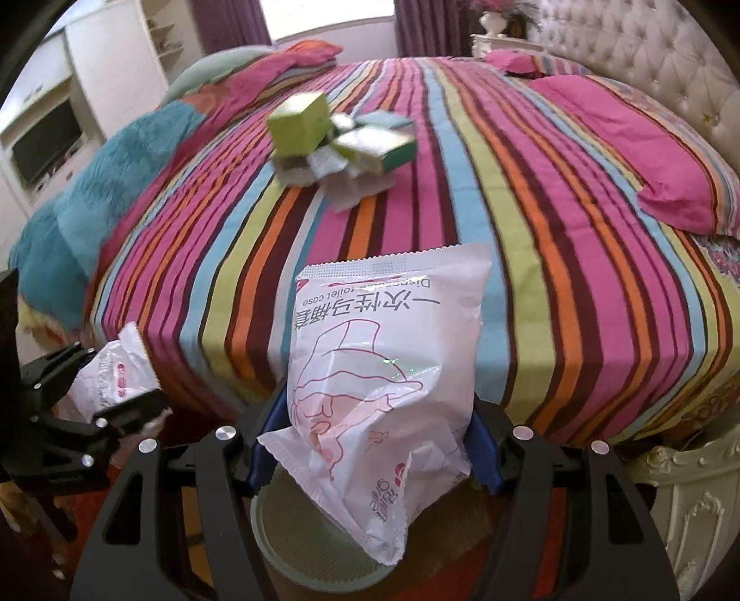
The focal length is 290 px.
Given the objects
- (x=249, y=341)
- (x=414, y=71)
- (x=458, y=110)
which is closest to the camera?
(x=249, y=341)

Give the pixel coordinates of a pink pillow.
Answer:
(638,153)

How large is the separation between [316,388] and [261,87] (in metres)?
1.018

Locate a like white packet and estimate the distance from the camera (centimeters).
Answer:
(384, 361), 8.0 centimeters

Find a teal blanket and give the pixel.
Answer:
(93, 204)

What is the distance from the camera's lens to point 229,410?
1.054 ft

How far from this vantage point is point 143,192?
0.433 metres

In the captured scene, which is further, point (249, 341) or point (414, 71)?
point (414, 71)

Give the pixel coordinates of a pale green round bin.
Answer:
[305,541]

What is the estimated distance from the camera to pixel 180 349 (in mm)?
243

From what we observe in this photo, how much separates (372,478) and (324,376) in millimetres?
32

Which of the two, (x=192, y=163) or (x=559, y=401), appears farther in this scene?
(x=192, y=163)

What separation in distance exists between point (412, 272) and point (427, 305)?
0.056 feet

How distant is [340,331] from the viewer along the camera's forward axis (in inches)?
3.49

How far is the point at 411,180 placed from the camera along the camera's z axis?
0.298m

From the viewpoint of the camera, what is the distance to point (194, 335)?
0.776 ft

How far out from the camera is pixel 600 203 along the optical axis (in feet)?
0.796

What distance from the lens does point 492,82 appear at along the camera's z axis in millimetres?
594

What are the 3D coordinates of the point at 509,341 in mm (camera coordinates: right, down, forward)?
(96, 27, 186)

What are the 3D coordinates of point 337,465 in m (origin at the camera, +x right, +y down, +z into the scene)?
(-0.010, 0.042, 0.065)

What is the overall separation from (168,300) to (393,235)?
0.868ft
